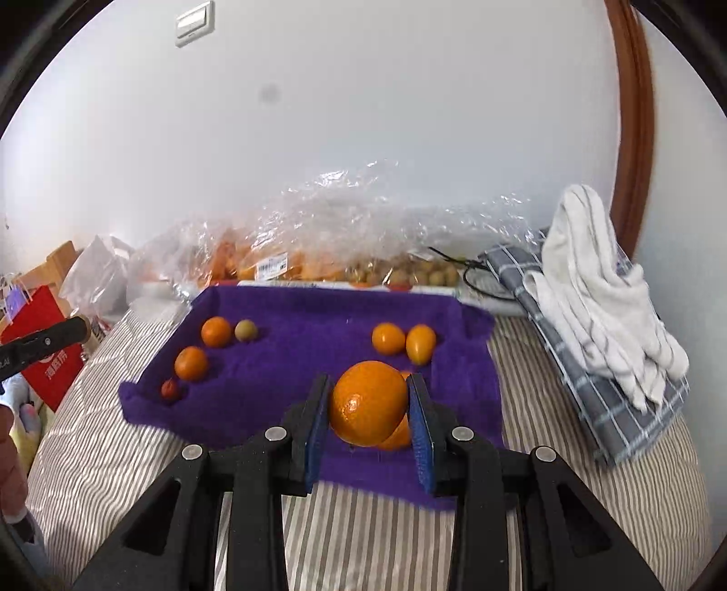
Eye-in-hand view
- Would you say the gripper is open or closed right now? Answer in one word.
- Closed
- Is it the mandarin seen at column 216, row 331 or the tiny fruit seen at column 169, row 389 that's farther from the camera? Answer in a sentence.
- Of the mandarin seen at column 216, row 331 and the tiny fruit seen at column 169, row 389, the more distant from the viewpoint is the mandarin.
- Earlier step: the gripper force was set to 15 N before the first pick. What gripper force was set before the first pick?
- The gripper force was set to 15 N.
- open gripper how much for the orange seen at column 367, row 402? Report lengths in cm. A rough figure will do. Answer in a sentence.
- The estimated width of the orange seen at column 367, row 402 is 3 cm.
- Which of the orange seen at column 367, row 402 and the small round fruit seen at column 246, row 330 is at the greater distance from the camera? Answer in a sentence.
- Between the orange seen at column 367, row 402 and the small round fruit seen at column 246, row 330, the more distant from the lens is the small round fruit.
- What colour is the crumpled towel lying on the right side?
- The crumpled towel on the right is white.
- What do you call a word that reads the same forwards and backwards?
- A word that reads the same in both directions is called a palindrome.
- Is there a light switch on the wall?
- Yes, there is a light switch on the wall near the top left.
